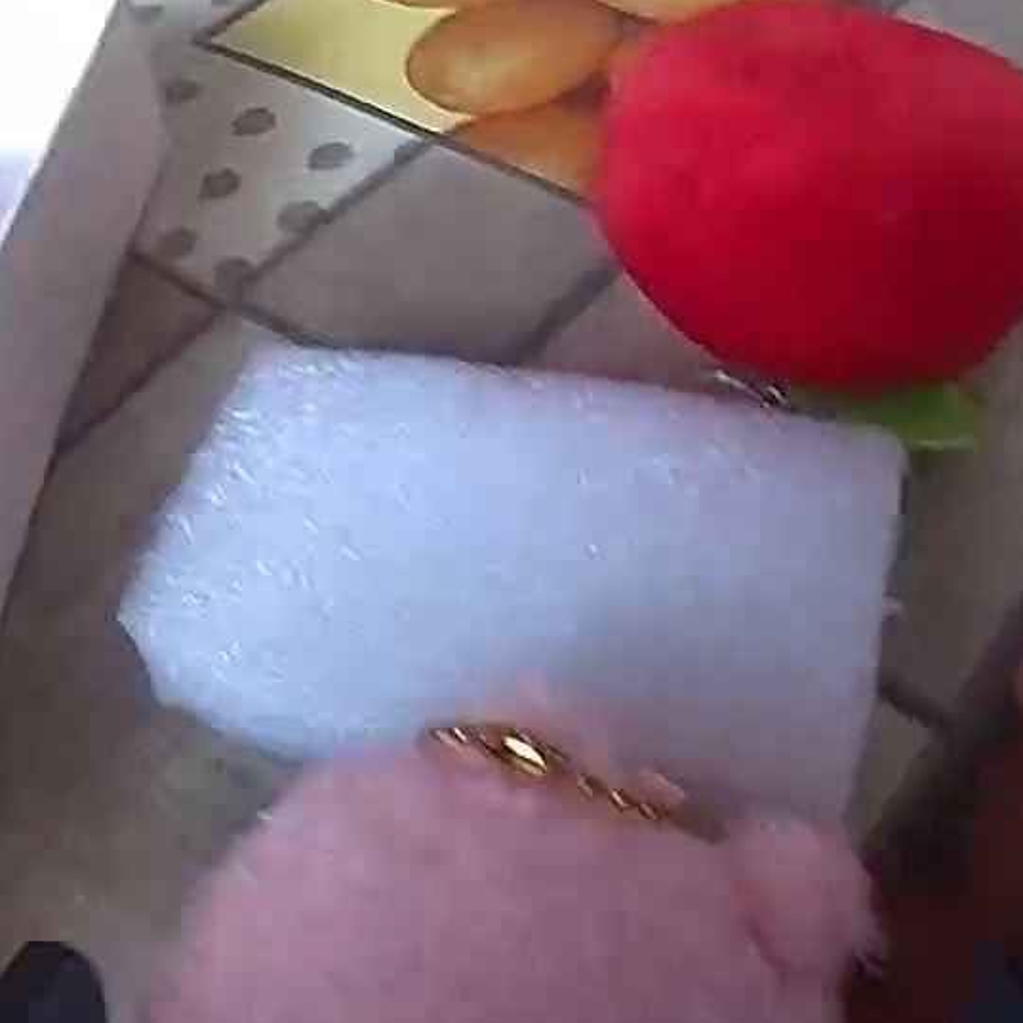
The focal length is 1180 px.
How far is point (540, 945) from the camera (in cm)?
9.4
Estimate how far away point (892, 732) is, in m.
0.146
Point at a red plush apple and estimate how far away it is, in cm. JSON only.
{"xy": [837, 195], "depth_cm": 13.4}
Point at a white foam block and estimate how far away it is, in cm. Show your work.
Location: (393, 547)
Endpoints: (156, 532), (880, 620)
Size in pixels = sqrt((880 - 156)^2 + (620 - 532)^2) = 729 px
Physical size ≈ 8.8 cm
Distance from the camera = focal length * physical size / size in pixels = 1180 * 8.8 / 729 = 14.2 cm
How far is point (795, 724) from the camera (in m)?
0.126
